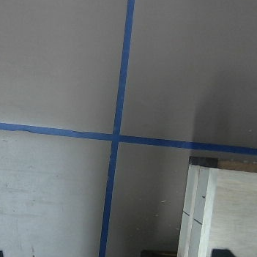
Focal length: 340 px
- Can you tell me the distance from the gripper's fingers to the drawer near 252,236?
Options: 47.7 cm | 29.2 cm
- 29.2 cm
